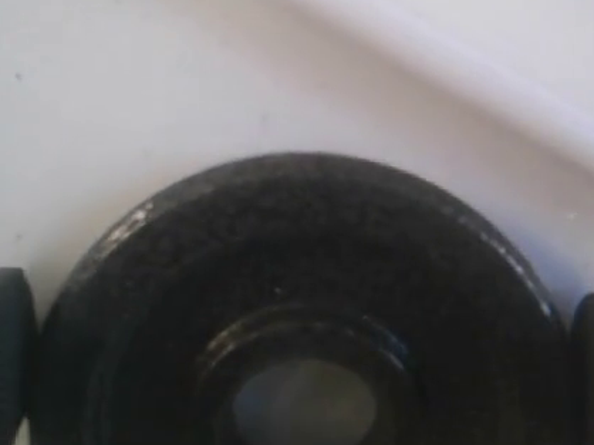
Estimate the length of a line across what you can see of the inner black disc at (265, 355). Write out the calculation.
Actual size ≈ 7.7 cm
Edge pixels: (40, 355), (566, 355)
Apparent size = 566 − 40 = 526 px
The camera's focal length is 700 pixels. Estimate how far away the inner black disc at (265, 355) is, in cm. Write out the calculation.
Distance = focal length × actual size ÷ apparent size = 700 × 7.7 ÷ 526 = 10.2 cm
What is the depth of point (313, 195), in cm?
9.9
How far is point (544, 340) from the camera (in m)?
0.102
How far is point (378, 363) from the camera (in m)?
0.102
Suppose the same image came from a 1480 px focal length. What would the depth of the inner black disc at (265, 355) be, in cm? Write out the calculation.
Distance = focal length × actual size ÷ apparent size = 1480 × 7.7 ÷ 526 = 21.7 cm
